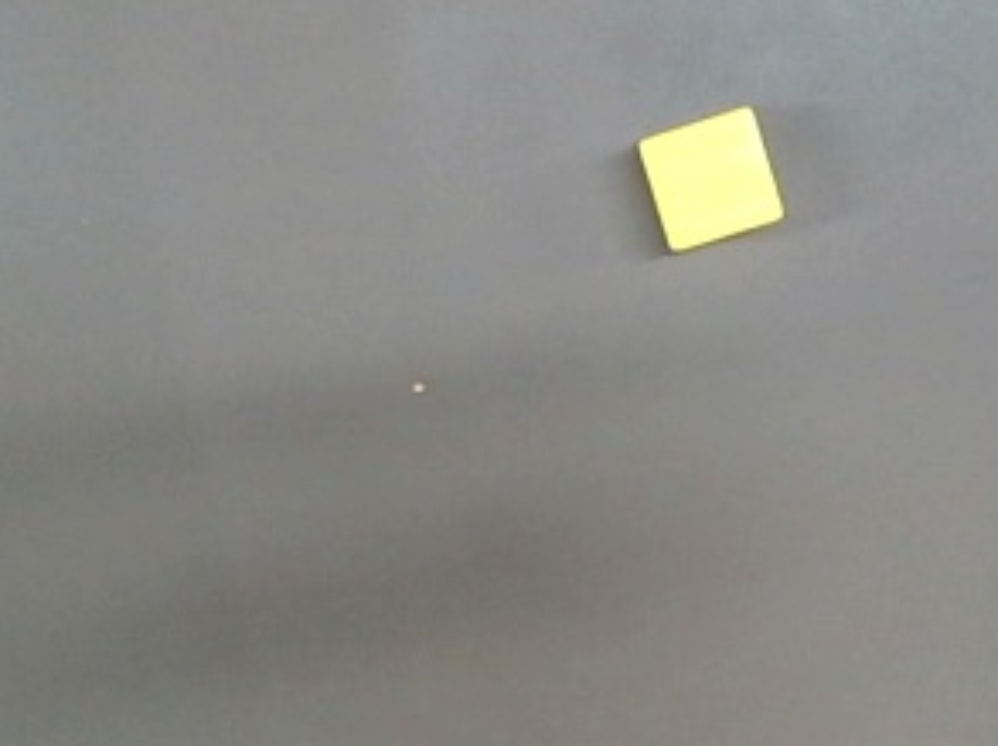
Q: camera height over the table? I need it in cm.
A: about 59.6 cm
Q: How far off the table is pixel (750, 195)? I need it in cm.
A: about 3.5 cm
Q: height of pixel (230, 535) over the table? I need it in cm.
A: about 0.0 cm
